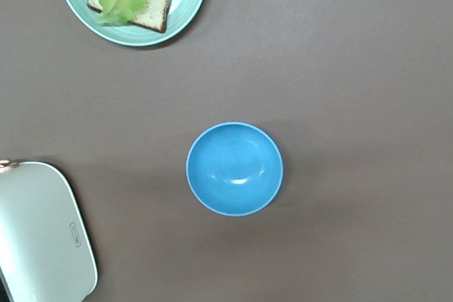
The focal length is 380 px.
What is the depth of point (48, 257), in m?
0.49
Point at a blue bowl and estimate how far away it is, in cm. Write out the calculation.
Pixel: (234, 170)
Opposite edges: (186, 169), (283, 169)
Span in pixels = 283 - 186 = 97 px
True span ≈ 13.7 cm
Distance from the camera = focal length · true span / span in pixels = 380 · 13.7 / 97 = 53.7 cm
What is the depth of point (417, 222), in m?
0.60
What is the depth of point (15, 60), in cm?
53.7
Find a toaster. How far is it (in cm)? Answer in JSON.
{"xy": [23, 252], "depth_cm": 44.8}
